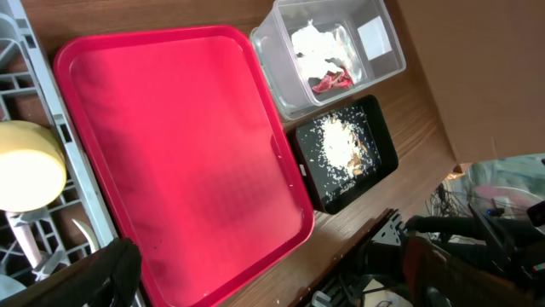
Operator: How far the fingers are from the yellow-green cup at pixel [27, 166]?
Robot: 25.1 centimeters
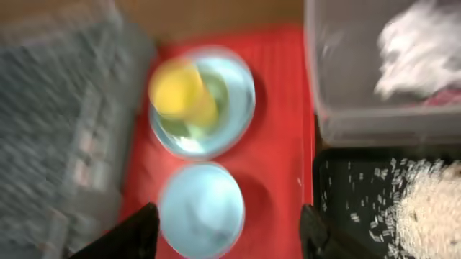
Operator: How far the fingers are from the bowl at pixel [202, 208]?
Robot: 26.0 centimeters
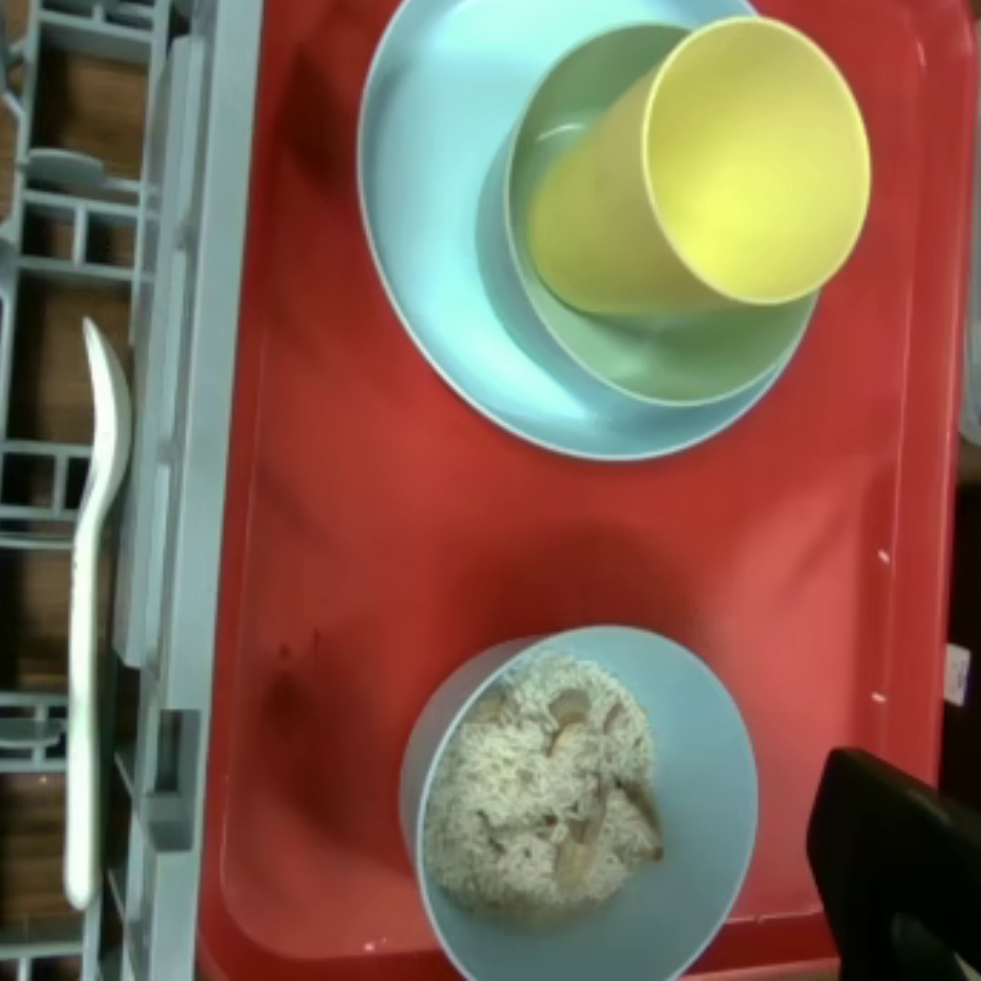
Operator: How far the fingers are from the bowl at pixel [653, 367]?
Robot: 24.0 centimeters
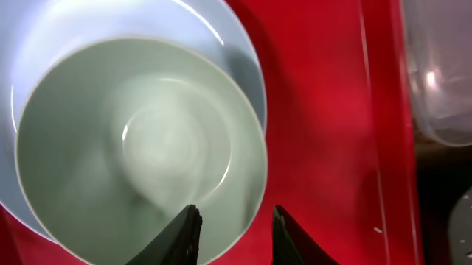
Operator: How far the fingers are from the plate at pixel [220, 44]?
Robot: 9.9 centimeters
